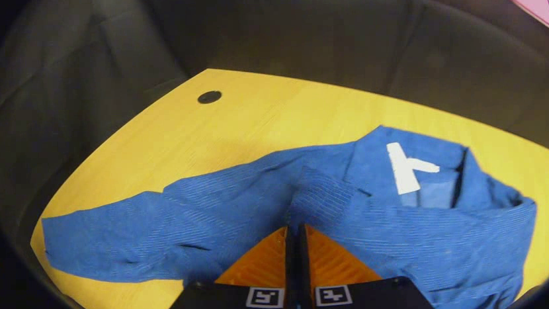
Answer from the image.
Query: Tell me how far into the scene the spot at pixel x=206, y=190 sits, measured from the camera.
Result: 261 mm or so.
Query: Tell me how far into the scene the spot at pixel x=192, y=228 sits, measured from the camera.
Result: 219 mm or so.
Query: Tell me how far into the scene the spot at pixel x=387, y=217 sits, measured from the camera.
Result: 201 mm or so.
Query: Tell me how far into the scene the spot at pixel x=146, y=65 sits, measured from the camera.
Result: 559 mm or so.
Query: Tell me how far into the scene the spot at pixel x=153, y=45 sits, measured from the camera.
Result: 531 mm or so.
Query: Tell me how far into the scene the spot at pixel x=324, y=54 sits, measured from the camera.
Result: 381 mm or so.
